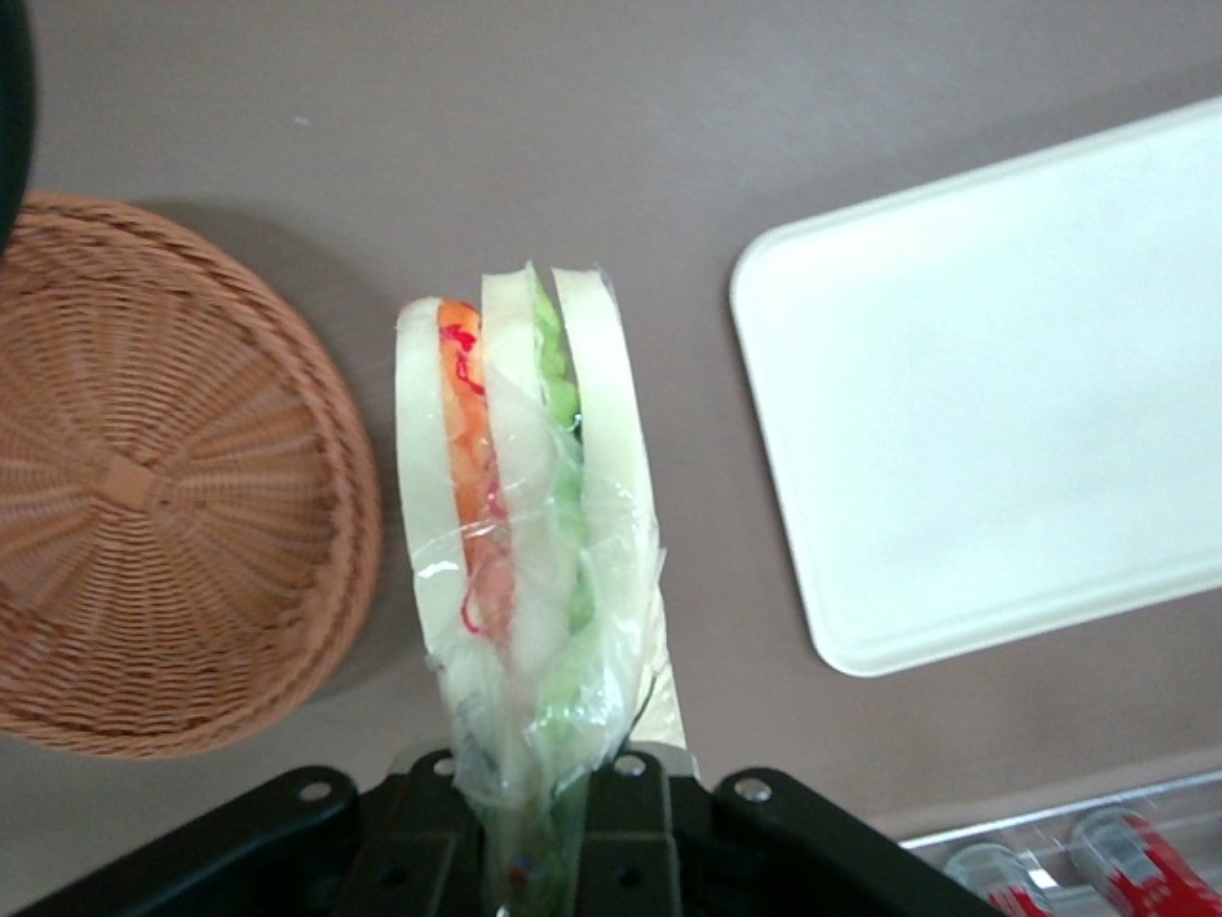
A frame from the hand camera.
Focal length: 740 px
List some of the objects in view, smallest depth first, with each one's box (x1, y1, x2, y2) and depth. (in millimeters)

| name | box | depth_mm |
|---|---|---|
| brown wicker basket | [0, 193, 382, 757] | 408 |
| white plastic tray | [731, 99, 1222, 676] | 411 |
| red labeled bottle | [1071, 808, 1222, 917] | 463 |
| red labeled bottle | [945, 842, 1054, 917] | 471 |
| clear plastic container | [903, 772, 1222, 917] | 480 |

